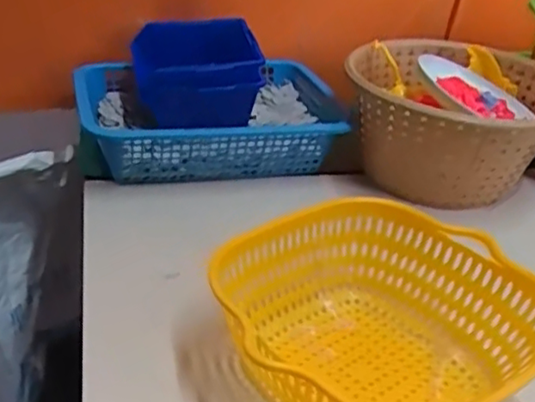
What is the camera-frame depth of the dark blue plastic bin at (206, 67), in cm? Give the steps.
Edges: (133, 73), (264, 73)
Real size across the line of sight ~ 14.4 cm
Size in the image = 264 - 133 = 131 px
Focal length ~ 630 px
Depth = focal length * real size / size in the image = 630 * 14.4 / 131 = 69.3 cm
